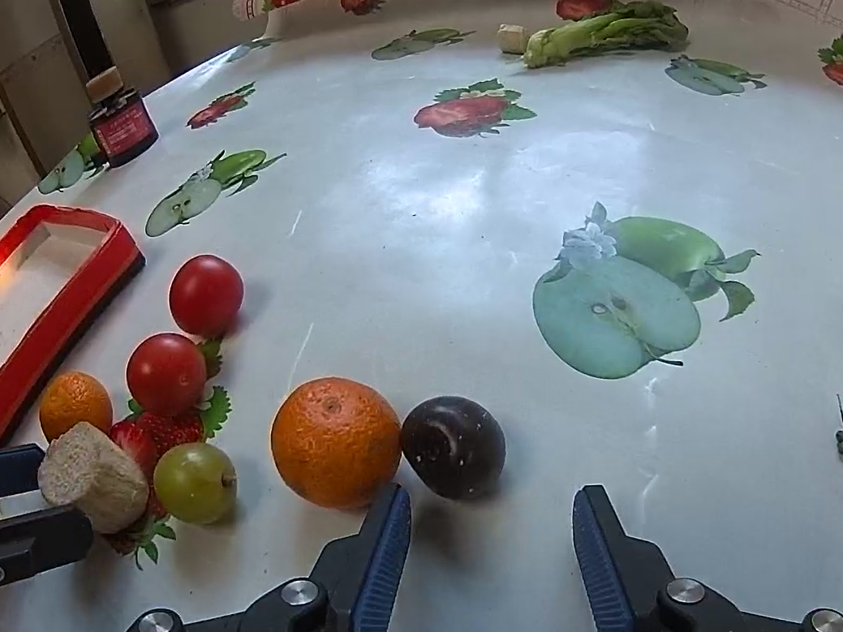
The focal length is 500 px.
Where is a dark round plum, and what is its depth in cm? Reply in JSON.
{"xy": [455, 445], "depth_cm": 12.2}
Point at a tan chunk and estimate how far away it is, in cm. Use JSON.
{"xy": [85, 470], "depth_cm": 12.1}
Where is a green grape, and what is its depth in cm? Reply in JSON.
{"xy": [193, 475], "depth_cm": 12.4}
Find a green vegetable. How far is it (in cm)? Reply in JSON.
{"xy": [644, 24], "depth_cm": 32.1}
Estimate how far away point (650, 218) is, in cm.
20.1
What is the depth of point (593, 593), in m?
0.098
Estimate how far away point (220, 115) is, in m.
0.355
